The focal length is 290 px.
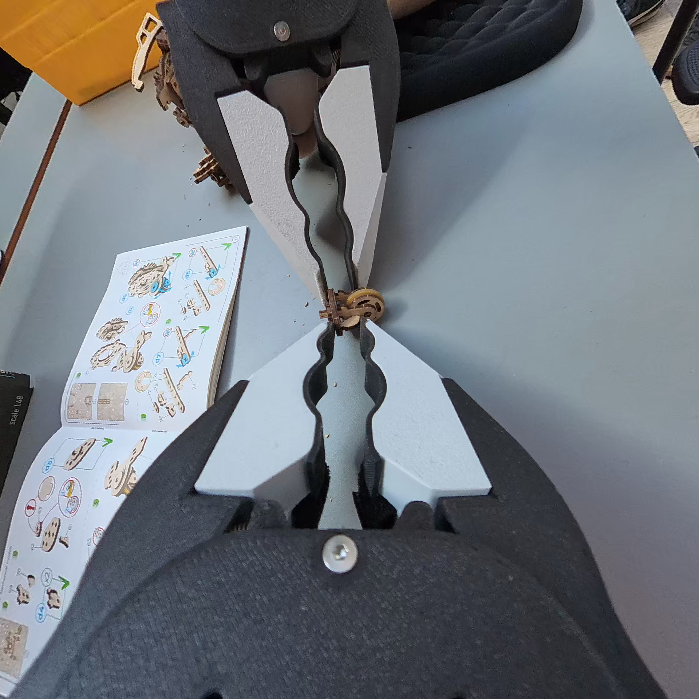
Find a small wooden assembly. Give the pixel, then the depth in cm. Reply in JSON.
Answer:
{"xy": [351, 308], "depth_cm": 15.2}

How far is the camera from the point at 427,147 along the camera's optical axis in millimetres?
193

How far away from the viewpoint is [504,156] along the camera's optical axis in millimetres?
172

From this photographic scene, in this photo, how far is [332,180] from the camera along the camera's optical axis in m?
0.212

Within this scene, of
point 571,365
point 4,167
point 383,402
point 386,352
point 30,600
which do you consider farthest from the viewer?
point 4,167

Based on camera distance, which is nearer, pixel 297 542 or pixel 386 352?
pixel 297 542

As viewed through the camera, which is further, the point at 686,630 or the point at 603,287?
the point at 603,287

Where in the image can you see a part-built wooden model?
(170, 87)

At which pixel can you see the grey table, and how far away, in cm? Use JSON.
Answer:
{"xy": [529, 302], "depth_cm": 14.4}

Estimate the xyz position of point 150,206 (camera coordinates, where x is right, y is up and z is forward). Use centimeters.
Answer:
(-18.8, 13.5, 27.7)

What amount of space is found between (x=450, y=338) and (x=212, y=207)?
0.223m

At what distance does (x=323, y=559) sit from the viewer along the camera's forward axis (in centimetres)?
5.0

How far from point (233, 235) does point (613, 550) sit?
274mm

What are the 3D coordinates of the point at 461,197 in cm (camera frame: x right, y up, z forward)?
(6.6, 9.0, 17.4)

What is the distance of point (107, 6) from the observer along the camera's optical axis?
1.003ft

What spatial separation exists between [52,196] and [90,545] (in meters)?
0.404

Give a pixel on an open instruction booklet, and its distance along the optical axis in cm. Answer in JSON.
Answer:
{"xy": [151, 340], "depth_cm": 21.5}

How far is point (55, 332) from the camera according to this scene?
266 mm

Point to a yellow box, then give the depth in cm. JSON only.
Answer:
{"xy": [75, 45], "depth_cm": 33.6}

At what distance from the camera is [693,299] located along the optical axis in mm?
123

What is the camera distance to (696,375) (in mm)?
116

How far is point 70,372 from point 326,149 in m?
0.268
